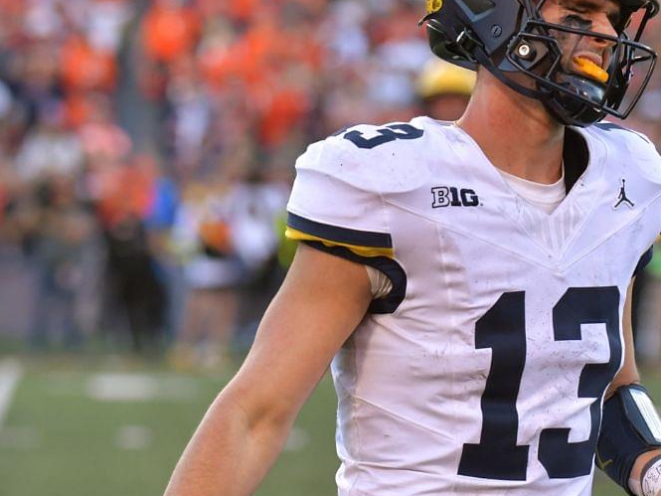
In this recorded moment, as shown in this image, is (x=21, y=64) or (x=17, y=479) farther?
(x=21, y=64)

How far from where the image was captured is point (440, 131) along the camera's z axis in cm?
526

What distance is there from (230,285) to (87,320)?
7.20 feet

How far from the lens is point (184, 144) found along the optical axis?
32.8m

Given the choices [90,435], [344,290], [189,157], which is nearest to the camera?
[344,290]

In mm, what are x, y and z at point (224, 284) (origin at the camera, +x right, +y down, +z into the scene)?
(-925, 320, 30020)

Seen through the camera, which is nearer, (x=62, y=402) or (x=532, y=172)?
(x=532, y=172)

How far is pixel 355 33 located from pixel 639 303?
4.85m

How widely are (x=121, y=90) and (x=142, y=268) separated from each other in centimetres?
396

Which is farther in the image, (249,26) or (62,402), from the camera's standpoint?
(249,26)

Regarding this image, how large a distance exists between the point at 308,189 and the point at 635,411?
39.2 inches

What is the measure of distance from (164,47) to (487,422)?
1132 inches

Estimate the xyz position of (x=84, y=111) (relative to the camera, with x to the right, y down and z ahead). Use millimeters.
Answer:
(-2306, -1280, 32462)

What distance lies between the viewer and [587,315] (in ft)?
17.4

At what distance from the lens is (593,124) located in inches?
227

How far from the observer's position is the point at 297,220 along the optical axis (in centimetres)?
500

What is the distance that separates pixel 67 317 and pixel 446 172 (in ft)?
86.8

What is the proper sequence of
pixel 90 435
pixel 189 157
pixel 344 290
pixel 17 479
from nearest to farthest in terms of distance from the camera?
1. pixel 344 290
2. pixel 17 479
3. pixel 90 435
4. pixel 189 157

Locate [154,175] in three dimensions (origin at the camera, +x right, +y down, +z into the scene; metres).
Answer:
(-1.63, -0.67, 32.07)

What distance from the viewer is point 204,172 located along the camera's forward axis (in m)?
31.7

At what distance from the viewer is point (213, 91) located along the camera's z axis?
33077mm

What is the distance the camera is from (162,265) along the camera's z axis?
3163cm

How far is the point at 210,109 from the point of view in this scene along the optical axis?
32.9m
